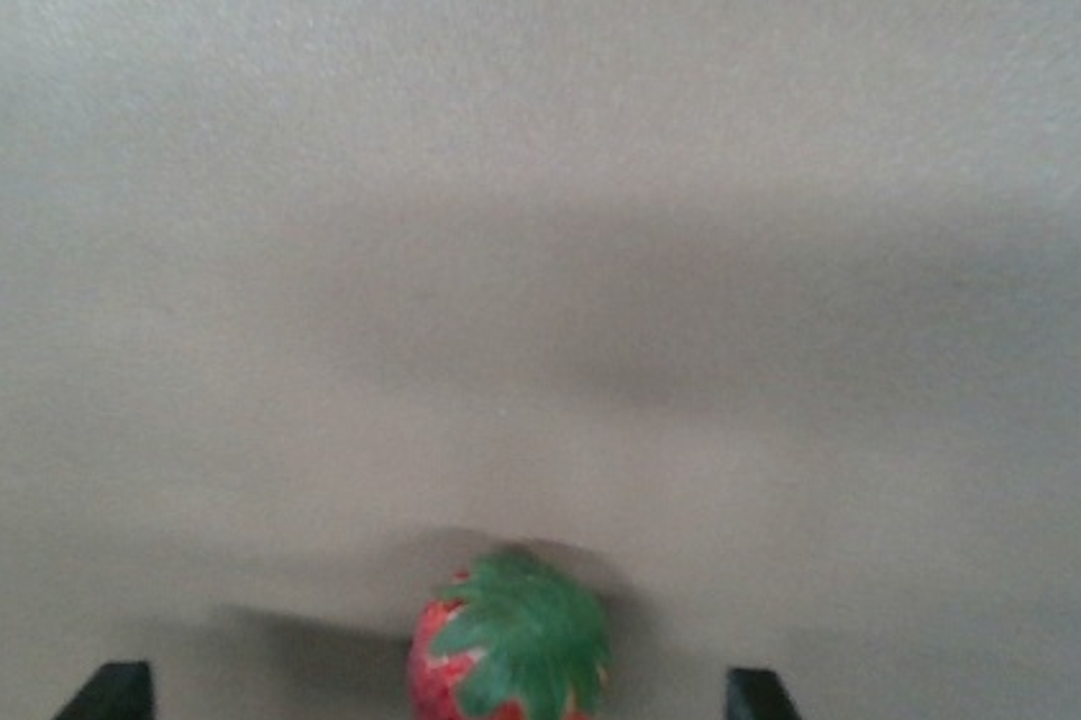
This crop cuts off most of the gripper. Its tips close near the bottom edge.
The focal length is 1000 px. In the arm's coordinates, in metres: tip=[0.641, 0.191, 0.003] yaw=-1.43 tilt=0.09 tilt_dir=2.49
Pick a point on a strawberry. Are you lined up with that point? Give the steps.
Strawberry: pixel (505, 662)
Going straight down, the gripper lands at: (451, 692)
Error right in the image: about 0.010 m
Error up in the image: about 0.016 m
Image right, in the arm's axes = (cos(yaw), sin(yaw)) = (cos(-1.43), sin(-1.43)) = (0.140, -0.990)
Image up, in the arm's axes = (-sin(yaw), cos(yaw)) = (0.990, 0.140)
Move = error right * image right + error up * image up = 0.010 * (0.140, -0.990) + 0.016 * (0.990, 0.140) = (0.017, -0.008) m
Target = tip + move = (0.641, 0.191) + (0.017, -0.008) = (0.658, 0.183) m
Distance to move = sqrt(0.017^2 + (-0.008)^2) = 0.019 m
Lined up (within 0.02 m)? 0.019 < 0.02, so yes
